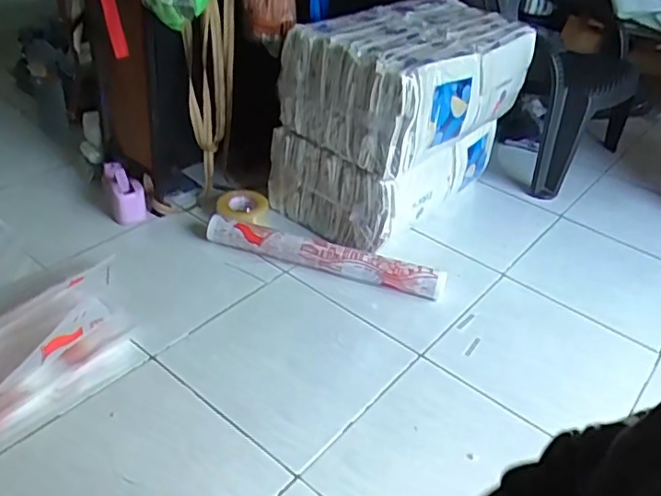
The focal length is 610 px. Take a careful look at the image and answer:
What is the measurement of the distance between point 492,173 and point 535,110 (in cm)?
31.5

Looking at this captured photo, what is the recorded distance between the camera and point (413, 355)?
4.329 ft

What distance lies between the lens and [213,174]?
68.82 inches

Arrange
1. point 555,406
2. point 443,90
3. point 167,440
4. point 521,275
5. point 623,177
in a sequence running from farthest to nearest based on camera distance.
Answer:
point 623,177
point 521,275
point 443,90
point 555,406
point 167,440

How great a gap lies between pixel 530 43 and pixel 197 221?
3.400 ft

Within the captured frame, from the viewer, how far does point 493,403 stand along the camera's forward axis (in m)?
1.234

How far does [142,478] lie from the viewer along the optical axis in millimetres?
1035

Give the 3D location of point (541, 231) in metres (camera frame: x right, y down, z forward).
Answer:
(0.598, -0.047, 1.727)

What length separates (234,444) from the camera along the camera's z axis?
110.0cm

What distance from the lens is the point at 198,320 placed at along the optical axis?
1389 mm

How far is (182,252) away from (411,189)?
23.38 inches

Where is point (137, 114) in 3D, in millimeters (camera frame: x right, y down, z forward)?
(-486, -337, 1534)

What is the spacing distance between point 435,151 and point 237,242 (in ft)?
1.808

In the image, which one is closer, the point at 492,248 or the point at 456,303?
the point at 456,303

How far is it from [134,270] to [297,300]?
0.395m

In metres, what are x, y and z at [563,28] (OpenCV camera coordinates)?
(1.006, -0.949, 2.636)

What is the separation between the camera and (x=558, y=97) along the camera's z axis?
5.882ft

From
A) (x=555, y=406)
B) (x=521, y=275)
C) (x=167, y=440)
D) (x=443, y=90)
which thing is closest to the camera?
(x=167, y=440)

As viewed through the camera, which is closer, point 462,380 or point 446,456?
point 446,456

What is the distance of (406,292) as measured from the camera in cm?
146.6

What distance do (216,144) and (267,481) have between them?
0.945m

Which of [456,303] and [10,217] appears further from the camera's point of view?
[10,217]

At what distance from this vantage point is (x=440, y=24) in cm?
161.1
